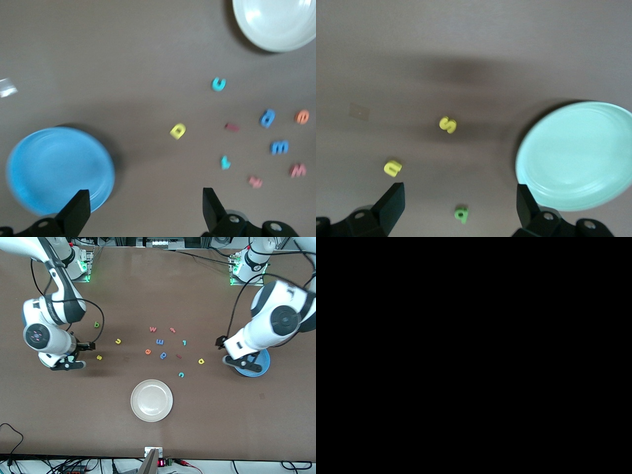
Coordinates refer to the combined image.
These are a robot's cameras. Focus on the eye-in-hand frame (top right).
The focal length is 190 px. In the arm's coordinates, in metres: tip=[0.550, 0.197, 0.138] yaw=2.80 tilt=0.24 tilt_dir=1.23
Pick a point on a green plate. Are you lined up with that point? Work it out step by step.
Green plate: at (577, 155)
Where the gripper would land: (467, 125)
Error right in the picture ≈ 0.181 m
Error up in the picture ≈ -0.052 m
Picture right, in the arm's axes = (cos(yaw), sin(yaw)) = (cos(2.80), sin(2.80)) = (-0.942, 0.335)
Picture up, in the arm's axes = (-sin(yaw), cos(yaw)) = (-0.335, -0.942)
Move = error right × picture right + error up × picture up = 0.181 × (-0.942, 0.335) + (-0.052) × (-0.335, -0.942) = (-0.153, 0.110) m
New position = tip + move = (0.550, 0.197) + (-0.153, 0.110) = (0.397, 0.307) m
Length of the move = √((-0.153)² + 0.110²) = 0.188 m
Lined up (within 0.02 m)? 0.188 ≥ 0.02, so no
